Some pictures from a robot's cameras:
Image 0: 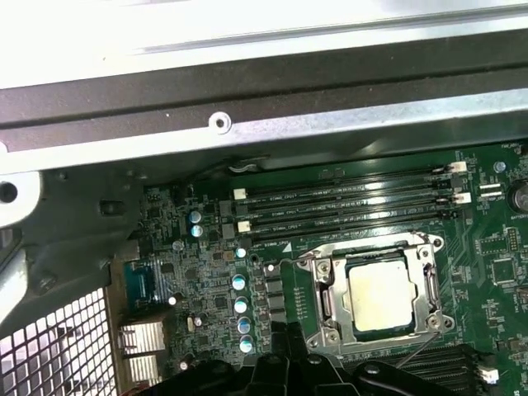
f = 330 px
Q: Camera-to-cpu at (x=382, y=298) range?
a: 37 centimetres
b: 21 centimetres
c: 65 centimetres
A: b
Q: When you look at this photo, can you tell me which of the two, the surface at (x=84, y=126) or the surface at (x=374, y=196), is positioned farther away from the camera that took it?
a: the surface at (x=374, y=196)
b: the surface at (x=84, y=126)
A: a
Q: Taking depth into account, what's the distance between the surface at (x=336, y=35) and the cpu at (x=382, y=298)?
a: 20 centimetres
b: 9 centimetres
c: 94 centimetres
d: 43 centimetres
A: a
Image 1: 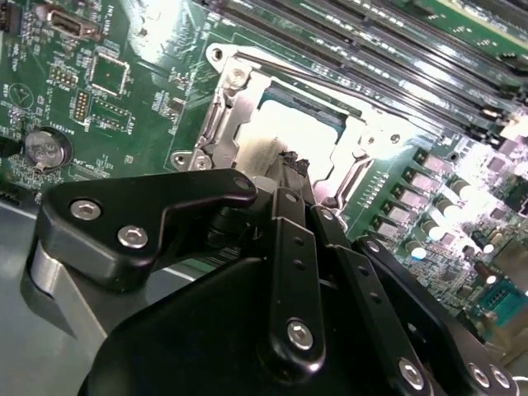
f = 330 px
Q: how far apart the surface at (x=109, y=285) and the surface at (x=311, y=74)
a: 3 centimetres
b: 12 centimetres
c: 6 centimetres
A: b
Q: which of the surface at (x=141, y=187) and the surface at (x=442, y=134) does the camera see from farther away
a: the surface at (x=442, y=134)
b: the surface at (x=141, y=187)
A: a
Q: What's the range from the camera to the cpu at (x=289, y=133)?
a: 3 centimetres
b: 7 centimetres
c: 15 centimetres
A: c
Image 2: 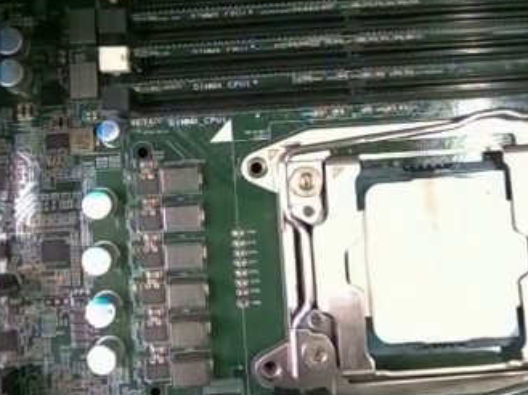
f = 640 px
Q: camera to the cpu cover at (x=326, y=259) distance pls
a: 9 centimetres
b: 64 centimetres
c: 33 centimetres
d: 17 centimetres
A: d
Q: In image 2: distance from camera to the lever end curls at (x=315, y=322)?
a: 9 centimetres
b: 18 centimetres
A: b
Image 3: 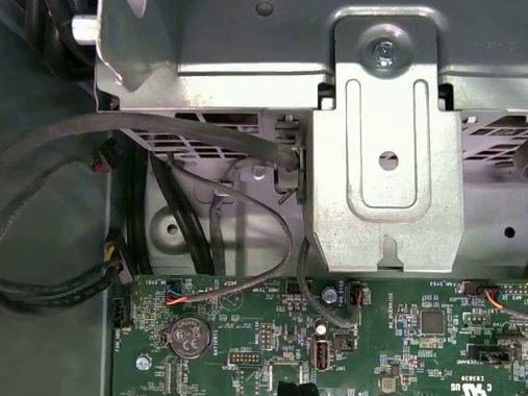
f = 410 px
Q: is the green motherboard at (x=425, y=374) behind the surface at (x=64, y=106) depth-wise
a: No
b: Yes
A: b
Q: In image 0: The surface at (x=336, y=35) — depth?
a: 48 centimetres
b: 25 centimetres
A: b
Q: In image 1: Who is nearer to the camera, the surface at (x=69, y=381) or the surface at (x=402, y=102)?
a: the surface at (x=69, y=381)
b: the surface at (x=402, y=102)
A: a
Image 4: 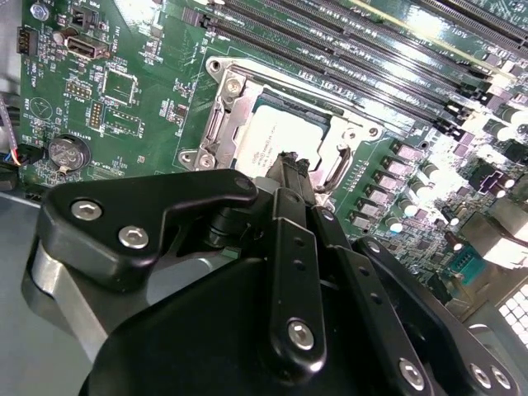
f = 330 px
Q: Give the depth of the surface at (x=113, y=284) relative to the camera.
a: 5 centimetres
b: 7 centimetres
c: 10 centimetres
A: b
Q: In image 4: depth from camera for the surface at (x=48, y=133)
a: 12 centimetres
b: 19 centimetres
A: b
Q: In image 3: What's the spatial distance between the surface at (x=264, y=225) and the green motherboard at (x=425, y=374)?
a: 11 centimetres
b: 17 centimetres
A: a
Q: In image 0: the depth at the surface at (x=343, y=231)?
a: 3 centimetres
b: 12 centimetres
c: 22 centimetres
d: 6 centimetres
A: c
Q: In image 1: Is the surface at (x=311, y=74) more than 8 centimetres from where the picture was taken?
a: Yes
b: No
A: a
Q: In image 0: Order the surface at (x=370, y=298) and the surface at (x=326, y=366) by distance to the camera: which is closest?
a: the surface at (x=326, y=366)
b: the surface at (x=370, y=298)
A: a
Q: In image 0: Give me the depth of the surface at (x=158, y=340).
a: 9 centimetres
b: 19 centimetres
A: b
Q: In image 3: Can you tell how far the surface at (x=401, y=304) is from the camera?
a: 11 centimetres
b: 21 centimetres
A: b
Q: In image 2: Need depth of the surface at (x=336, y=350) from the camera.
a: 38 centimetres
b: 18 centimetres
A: b
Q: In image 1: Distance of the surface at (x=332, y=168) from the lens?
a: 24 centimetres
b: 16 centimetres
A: b
